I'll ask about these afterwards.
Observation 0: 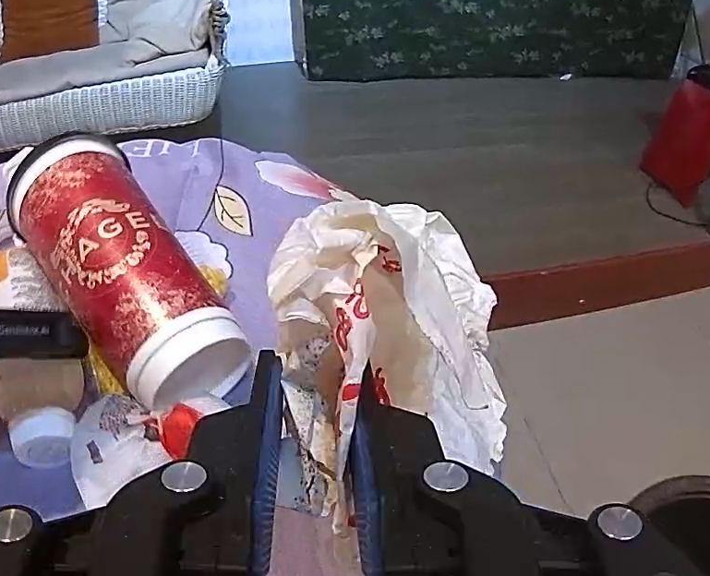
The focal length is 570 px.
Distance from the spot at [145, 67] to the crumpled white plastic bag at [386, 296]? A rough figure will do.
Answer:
143 cm
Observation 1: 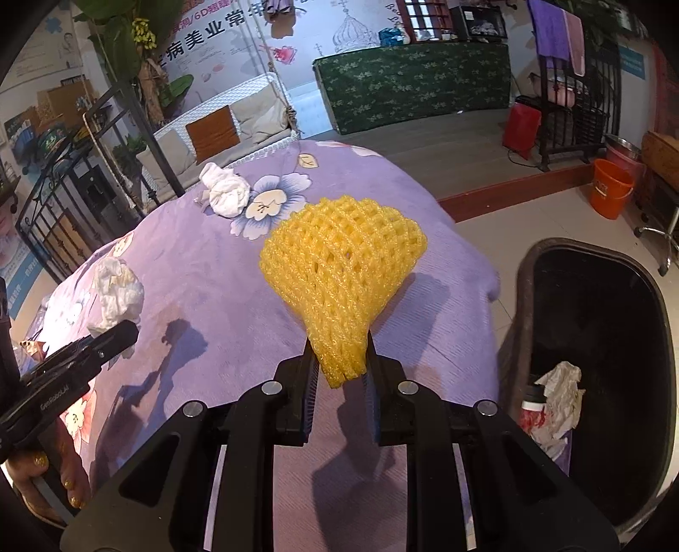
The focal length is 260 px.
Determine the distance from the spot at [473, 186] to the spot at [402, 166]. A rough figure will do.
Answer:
46 cm
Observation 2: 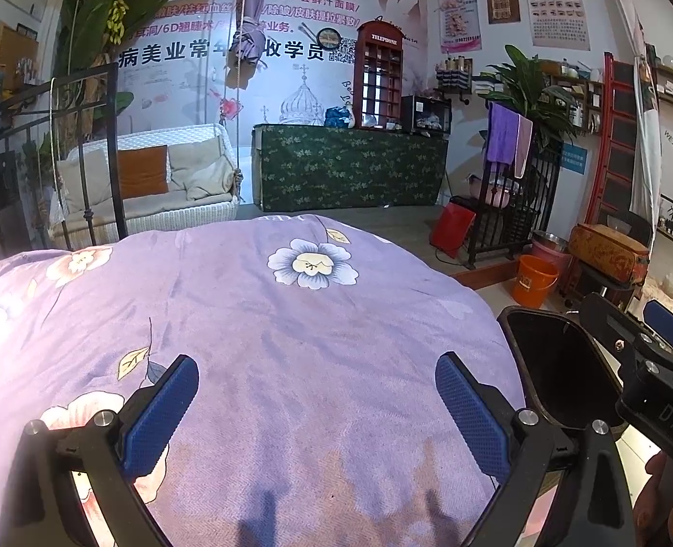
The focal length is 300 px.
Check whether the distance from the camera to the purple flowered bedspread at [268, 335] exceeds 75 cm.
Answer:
No
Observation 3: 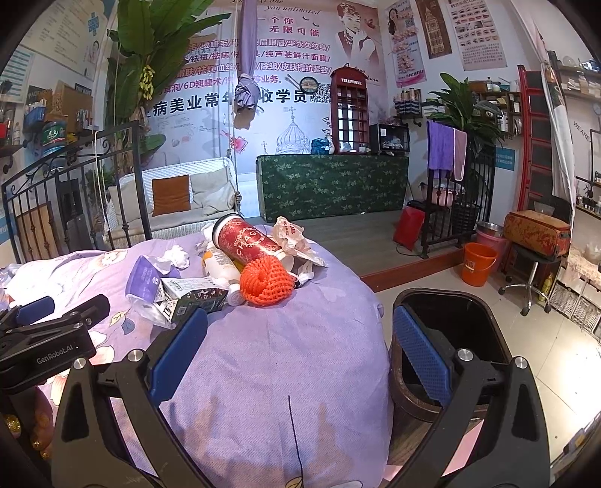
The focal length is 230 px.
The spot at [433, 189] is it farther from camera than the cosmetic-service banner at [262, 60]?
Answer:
No
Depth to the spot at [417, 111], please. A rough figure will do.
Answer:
229 cm
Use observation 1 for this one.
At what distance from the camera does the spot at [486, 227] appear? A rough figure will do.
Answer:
109 cm
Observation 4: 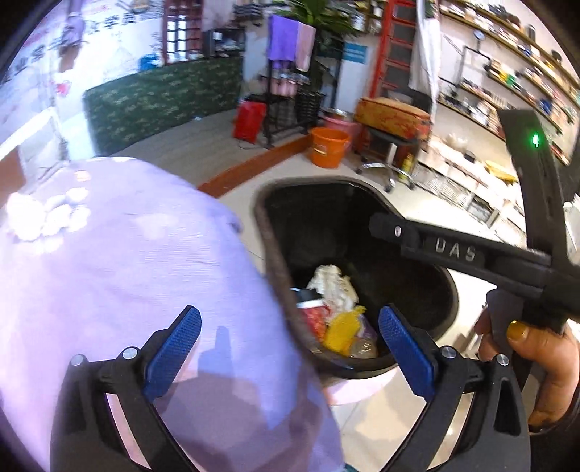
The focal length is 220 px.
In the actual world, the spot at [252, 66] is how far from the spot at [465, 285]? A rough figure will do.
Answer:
307 cm
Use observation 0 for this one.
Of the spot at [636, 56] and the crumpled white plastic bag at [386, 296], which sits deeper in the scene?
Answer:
The spot at [636, 56]
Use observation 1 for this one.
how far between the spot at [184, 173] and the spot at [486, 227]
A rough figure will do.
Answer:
197 cm
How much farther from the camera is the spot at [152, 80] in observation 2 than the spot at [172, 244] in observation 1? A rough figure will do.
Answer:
140 cm
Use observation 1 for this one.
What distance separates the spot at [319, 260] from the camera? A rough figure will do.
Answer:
13 cm
